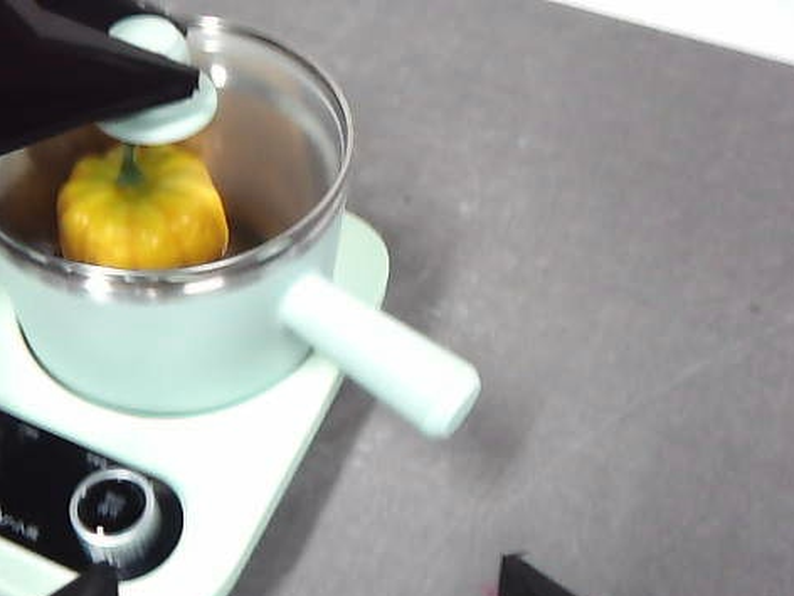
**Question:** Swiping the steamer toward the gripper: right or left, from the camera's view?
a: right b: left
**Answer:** a

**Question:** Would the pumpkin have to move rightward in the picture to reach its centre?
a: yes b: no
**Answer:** a

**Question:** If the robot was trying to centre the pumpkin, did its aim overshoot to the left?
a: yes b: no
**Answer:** b

